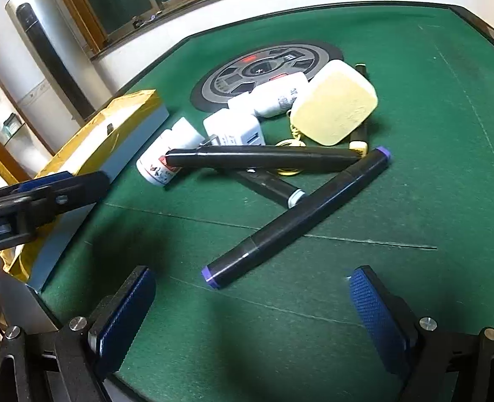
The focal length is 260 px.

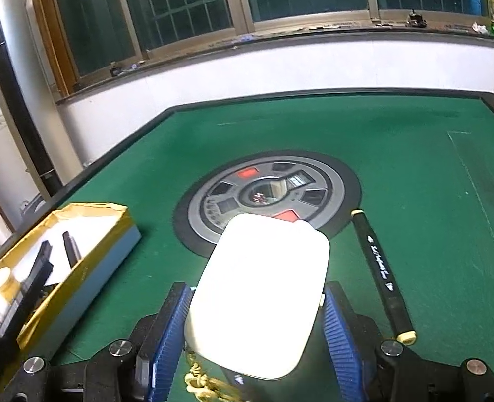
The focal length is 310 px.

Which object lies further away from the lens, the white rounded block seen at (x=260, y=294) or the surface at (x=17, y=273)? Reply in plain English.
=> I'd go with the surface at (x=17, y=273).
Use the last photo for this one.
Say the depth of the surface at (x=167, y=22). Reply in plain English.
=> 153.1 centimetres or so.
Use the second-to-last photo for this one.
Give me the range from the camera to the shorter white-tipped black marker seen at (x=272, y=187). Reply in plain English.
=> About 17.5 centimetres from the camera.
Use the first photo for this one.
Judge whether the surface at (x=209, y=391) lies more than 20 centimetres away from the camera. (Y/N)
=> N
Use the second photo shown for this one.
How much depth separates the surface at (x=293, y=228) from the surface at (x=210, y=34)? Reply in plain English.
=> Around 132.6 centimetres, I think.
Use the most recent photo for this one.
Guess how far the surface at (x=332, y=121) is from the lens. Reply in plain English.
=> Looks like 52.9 centimetres.
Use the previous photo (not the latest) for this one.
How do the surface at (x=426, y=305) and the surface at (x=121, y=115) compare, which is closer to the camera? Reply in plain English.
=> The surface at (x=426, y=305) is nearer the lens.
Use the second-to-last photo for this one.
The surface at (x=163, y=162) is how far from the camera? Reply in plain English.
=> Maybe 21.4 centimetres.
